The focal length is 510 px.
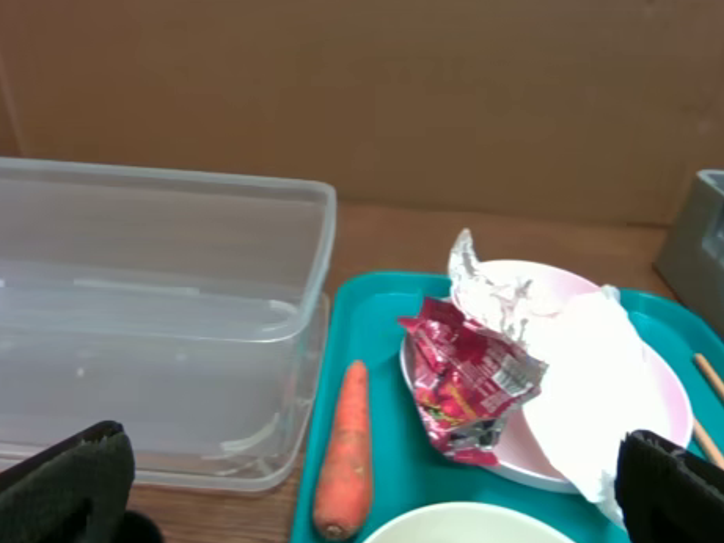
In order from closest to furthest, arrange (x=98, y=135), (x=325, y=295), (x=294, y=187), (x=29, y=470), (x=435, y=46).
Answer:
(x=29, y=470)
(x=294, y=187)
(x=325, y=295)
(x=435, y=46)
(x=98, y=135)

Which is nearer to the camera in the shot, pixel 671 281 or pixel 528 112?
pixel 671 281

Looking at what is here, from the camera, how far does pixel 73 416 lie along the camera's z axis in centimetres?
30.9

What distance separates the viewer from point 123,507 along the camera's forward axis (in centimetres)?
9.5

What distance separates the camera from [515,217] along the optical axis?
608 mm

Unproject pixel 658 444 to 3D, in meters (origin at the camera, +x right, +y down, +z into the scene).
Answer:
(0.049, 0.029, 0.083)

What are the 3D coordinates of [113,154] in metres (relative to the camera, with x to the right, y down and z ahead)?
(-0.296, -0.140, 0.613)

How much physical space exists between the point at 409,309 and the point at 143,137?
389 mm

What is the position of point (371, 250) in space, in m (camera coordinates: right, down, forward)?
(0.010, -0.021, 0.516)

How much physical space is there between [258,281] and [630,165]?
440mm

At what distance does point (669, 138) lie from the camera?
55.6 centimetres

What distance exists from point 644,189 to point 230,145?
19.19 inches

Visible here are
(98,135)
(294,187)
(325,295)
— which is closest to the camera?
(294,187)

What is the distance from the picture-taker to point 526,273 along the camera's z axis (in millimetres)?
389

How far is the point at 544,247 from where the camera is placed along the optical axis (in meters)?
0.546

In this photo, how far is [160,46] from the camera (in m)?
0.545

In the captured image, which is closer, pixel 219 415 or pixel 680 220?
pixel 219 415

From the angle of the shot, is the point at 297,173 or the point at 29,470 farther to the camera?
the point at 297,173

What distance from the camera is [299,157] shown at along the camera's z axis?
597mm

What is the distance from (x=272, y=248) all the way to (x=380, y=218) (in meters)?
0.201

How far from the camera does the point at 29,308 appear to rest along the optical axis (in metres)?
0.400

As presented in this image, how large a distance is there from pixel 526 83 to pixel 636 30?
0.116 metres

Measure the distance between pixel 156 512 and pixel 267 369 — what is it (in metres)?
0.094
